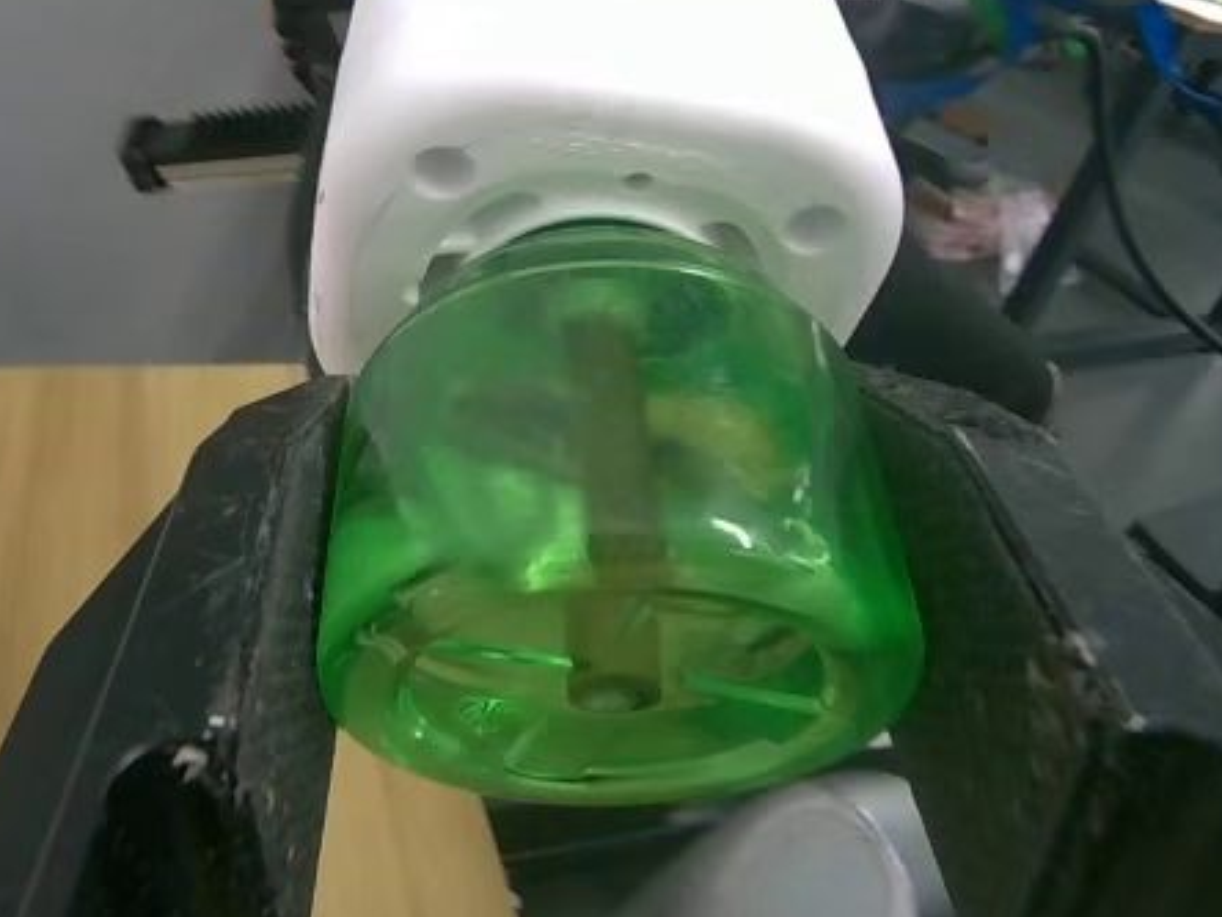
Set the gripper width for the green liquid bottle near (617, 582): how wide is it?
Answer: About 4.0 centimetres.
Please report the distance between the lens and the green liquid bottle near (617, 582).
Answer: Estimated at 6.9 centimetres.
